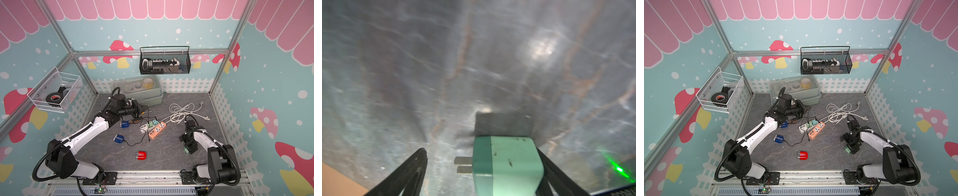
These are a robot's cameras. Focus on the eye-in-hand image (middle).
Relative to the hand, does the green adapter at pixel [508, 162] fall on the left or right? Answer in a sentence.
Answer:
With the gripper as reference, the green adapter at pixel [508, 162] sits to the right.
